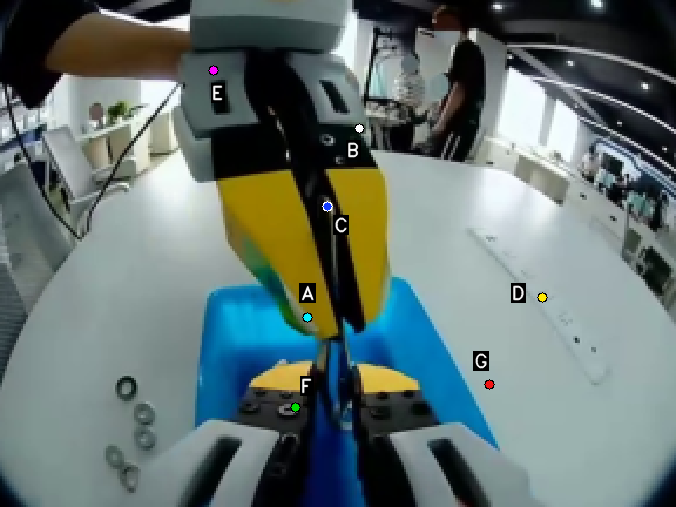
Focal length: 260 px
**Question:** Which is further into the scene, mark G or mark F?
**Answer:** mark G

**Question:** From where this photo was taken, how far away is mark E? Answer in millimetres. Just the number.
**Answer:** 78

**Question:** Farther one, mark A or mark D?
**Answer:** mark D

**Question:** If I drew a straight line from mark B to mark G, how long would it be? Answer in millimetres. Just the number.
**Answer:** 191

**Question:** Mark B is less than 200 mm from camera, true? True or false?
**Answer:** True

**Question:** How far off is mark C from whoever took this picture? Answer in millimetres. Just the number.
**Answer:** 76

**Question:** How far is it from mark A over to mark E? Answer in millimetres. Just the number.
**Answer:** 103

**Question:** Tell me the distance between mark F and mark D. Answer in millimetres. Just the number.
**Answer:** 311

